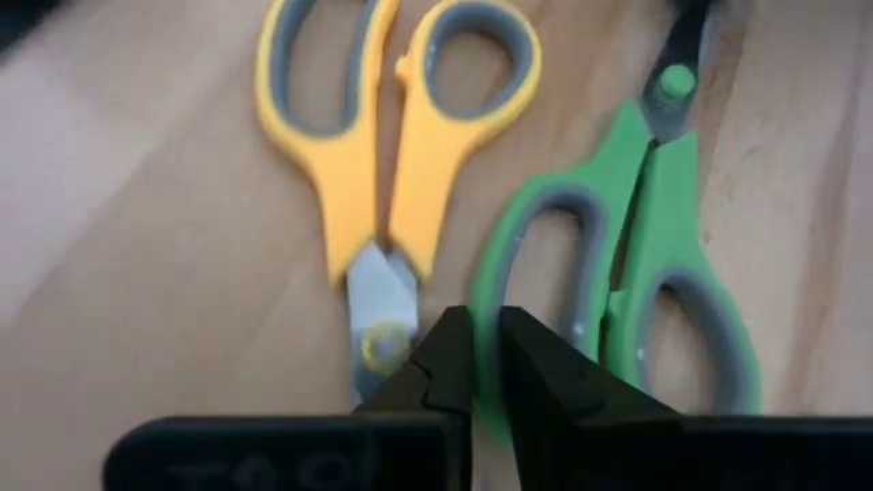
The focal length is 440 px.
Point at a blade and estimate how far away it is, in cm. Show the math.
Pixel: (674, 77)
Edge pixels: (657, 62), (698, 74)
Span in pixels = √((698 − 657)² + (74 − 62)²) = 43 px
Actual span ≈ 1.2 cm
Depth = focal length × actual span / span in pixels = 440 × 1.2 / 43 = 12.3 cm
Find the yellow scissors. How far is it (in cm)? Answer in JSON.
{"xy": [334, 154], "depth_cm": 9.9}
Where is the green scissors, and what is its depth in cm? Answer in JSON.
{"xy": [647, 154], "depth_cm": 11.5}
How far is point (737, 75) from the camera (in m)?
0.132
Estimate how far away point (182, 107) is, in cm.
10.0
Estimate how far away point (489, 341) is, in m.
0.096
